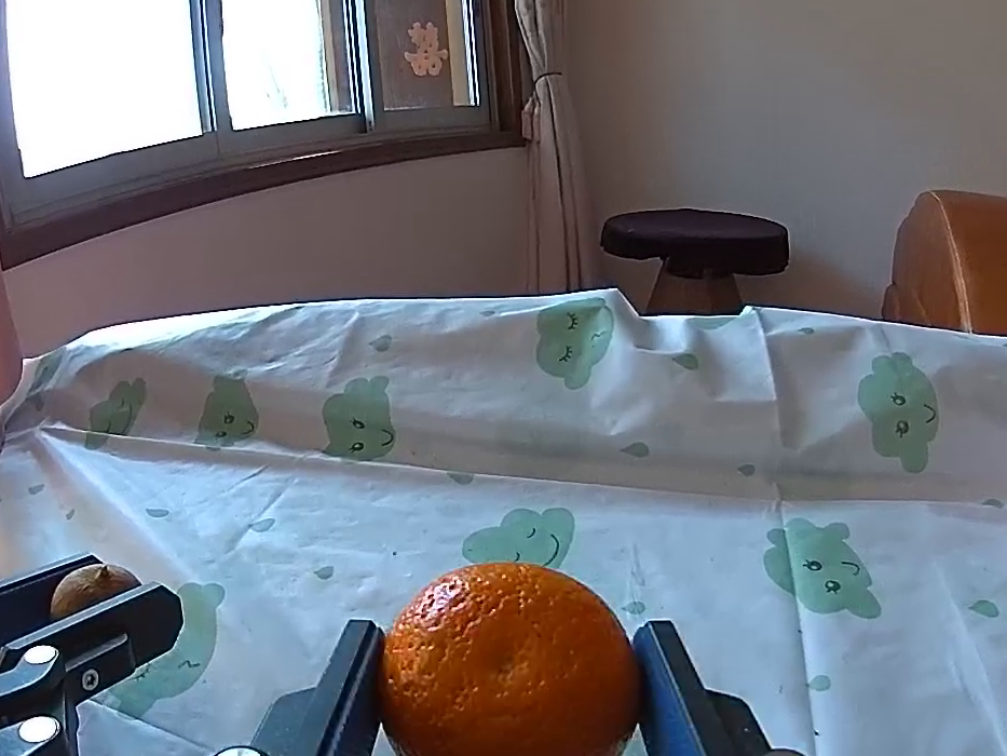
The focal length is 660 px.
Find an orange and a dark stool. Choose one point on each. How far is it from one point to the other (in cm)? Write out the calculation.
Orange: pixel (511, 674), depth ≈ 9.8 cm
Dark stool: pixel (709, 250), depth ≈ 176.5 cm
Difference in the image plane ≈ 87.5 cm
Depth difference = 176.5 - 9.8 = 166.7 cm
Distance = √(difference in the image plane² + depth difference²) = √(87.5² + 166.7²) = 188.3 cm
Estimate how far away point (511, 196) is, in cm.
213.4
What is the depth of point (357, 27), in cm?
149.9
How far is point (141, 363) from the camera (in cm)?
39.9
